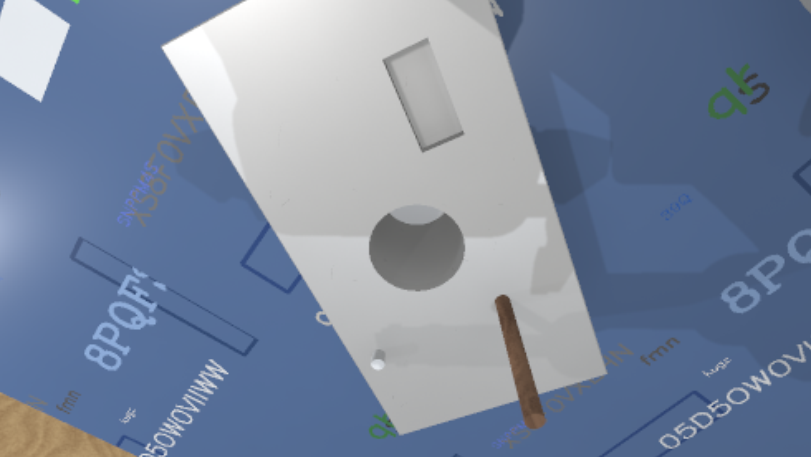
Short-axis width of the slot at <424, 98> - 15 millimetres
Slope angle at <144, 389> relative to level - 0 deg
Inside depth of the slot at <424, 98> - 5 millimetres
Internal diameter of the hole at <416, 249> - 35 millimetres
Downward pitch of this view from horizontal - 66 deg
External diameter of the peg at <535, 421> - 6 millimetres
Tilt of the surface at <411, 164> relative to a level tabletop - 0 deg
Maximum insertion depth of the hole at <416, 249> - 63 millimetres
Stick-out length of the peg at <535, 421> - 62 millimetres
